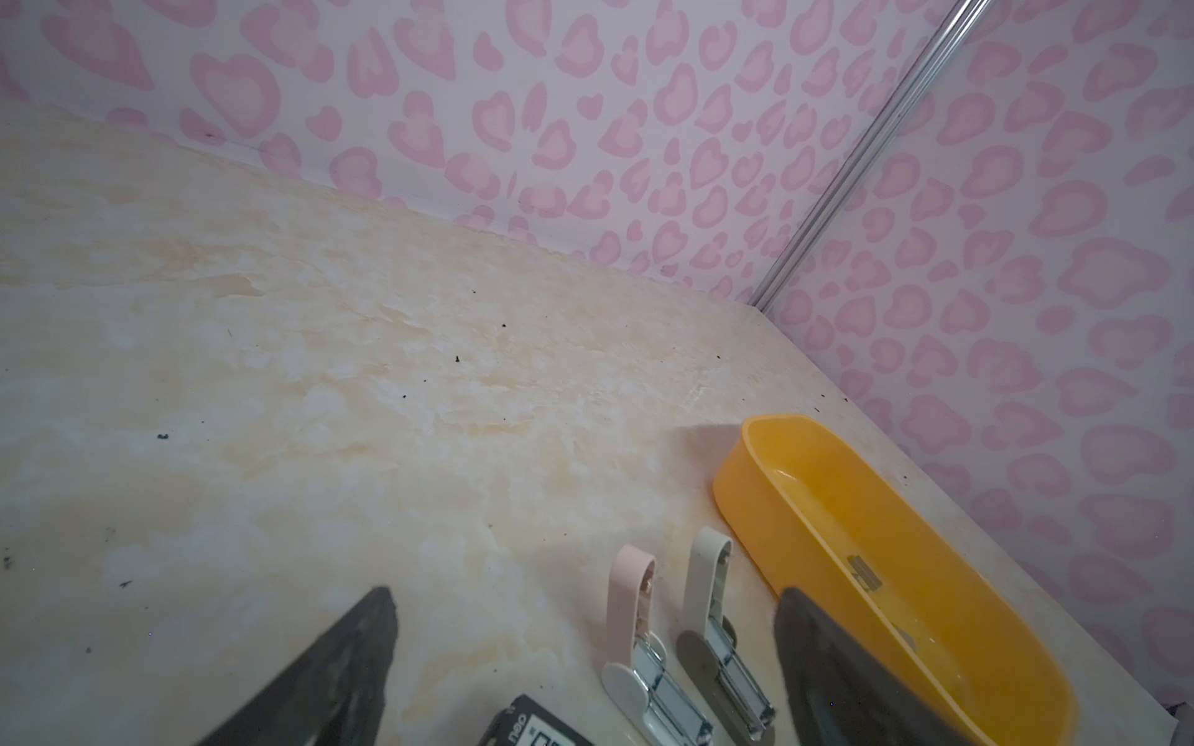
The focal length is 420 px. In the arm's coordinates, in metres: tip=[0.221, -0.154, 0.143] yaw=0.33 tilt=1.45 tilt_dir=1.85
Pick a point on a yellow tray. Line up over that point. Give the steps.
Yellow tray: at (1005, 677)
Where the gripper would land: below the image
Offset right in the image ≈ 0.387 m
Offset up in the image ≈ 0.084 m
Image right, in the arm's axes = (cos(yaw), sin(yaw)) = (cos(0.33), sin(0.33)) = (0.946, 0.324)
Image up, in the arm's axes = (-sin(yaw), cos(yaw)) = (-0.324, 0.946)
Move = offset right × image right + offset up × image up = 0.387 × (0.946, 0.324) + 0.084 × (-0.324, 0.946) = (0.339, 0.205) m
Target = tip + move = (0.221, -0.154) + (0.339, 0.205) = (0.560, 0.051) m
Distance to move = √(0.339² + 0.205²) = 0.396 m
Lined up to begin with (within 0.02 m)? 0.396 ≥ 0.02, so no
